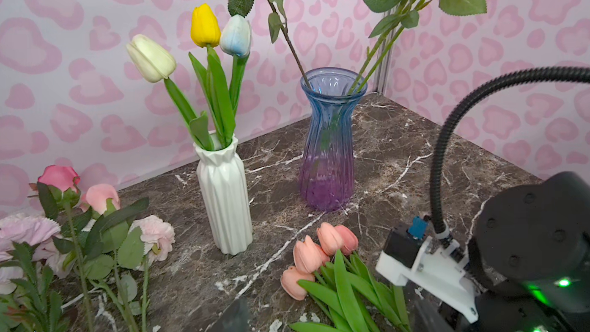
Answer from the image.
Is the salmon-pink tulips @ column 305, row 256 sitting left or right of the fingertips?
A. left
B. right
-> A.
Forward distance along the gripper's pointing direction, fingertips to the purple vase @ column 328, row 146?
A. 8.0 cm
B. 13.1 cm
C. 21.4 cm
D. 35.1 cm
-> D.
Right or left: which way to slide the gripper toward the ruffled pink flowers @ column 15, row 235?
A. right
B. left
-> B.
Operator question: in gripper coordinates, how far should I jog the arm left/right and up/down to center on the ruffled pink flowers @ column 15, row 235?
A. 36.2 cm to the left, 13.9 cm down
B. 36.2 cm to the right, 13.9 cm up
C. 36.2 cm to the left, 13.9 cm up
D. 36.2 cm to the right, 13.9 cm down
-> A.
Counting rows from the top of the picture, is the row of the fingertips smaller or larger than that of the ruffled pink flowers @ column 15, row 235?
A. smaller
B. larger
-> B.
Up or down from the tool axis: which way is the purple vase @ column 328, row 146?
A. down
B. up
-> A.
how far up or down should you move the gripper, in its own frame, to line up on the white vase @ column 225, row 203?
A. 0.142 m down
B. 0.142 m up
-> A.
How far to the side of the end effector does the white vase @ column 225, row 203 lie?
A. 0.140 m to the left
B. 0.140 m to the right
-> A.
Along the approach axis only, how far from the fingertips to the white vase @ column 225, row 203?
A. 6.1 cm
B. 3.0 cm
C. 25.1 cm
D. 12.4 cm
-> C.
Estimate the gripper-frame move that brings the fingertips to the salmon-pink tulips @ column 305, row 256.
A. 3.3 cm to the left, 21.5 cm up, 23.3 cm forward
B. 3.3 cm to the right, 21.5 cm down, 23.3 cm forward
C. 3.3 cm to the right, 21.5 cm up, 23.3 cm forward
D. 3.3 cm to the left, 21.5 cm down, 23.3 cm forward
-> D.
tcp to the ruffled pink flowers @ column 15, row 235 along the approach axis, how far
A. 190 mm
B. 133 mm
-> A.
